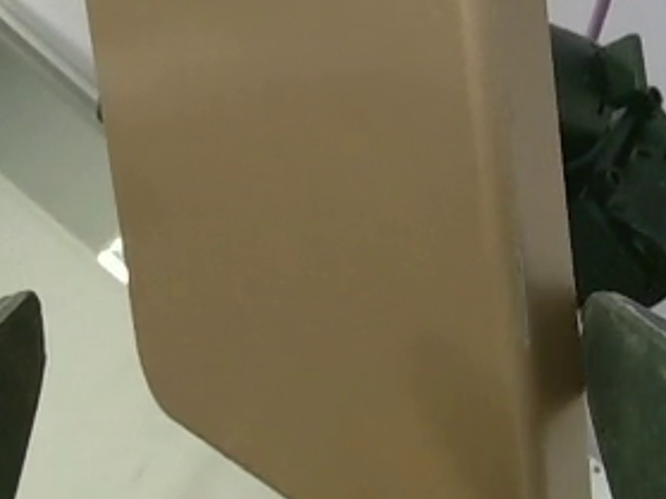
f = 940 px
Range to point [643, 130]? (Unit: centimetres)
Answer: Point [643, 130] sits about 40.3 centimetres away.
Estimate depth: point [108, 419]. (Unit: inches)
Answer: About 111.6 inches from the camera.
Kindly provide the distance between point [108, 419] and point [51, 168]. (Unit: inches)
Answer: ~39.7 inches
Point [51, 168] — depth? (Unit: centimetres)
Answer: Looks like 334.9 centimetres.
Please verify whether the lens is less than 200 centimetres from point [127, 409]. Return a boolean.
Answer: False
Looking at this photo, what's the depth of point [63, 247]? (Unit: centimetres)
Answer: About 312.7 centimetres from the camera.
